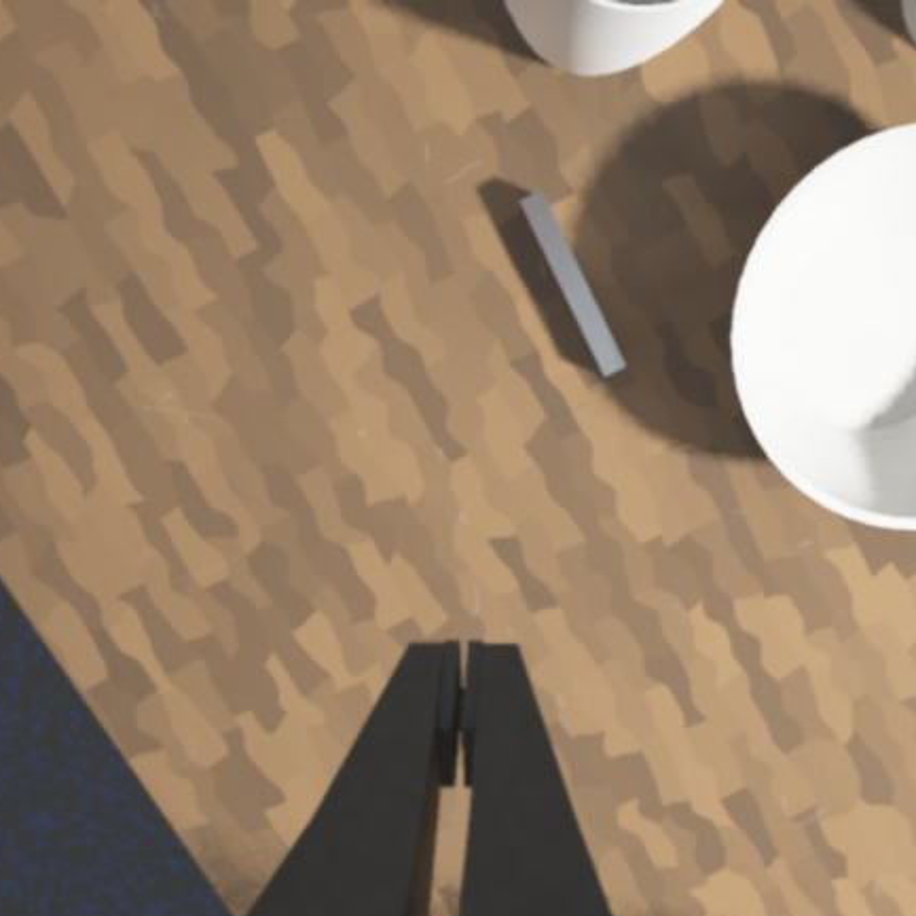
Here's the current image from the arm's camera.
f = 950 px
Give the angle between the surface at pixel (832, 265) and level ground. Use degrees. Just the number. 0
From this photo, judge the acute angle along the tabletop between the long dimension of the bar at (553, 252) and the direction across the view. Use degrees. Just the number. 63
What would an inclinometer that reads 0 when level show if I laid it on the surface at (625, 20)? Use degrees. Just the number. 90
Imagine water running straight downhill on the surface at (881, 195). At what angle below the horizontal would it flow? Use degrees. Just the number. 54
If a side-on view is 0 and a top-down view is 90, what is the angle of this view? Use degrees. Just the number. 83
